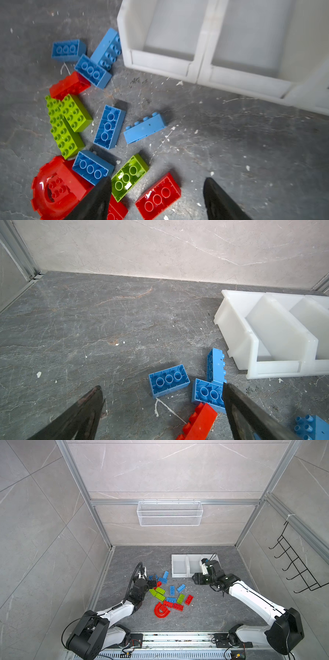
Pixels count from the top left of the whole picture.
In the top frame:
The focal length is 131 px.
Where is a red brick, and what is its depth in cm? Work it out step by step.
Location: (158, 198)
Opposite edges: (140, 212), (176, 182)
Span in the image = sqrt((176 - 140)**2 + (212 - 182)**2) = 47 px
Physical span ~ 6.7 cm
Depth = focal length * physical span / span in the image = 131 * 6.7 / 47 = 18.7 cm
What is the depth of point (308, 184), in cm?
17.3
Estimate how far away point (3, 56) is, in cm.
32.8
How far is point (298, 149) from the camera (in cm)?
18.0
